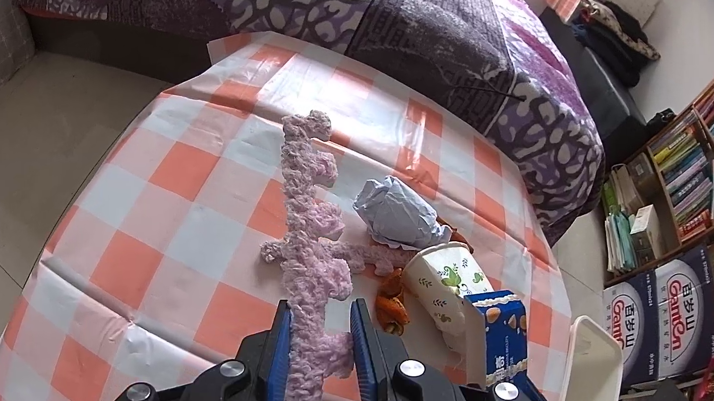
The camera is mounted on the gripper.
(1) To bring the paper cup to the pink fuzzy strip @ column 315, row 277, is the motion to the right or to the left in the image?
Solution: Left
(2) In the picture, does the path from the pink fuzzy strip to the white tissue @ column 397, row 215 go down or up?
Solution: Up
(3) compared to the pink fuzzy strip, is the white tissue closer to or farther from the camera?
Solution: Farther
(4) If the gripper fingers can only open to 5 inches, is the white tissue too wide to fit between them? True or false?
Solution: False
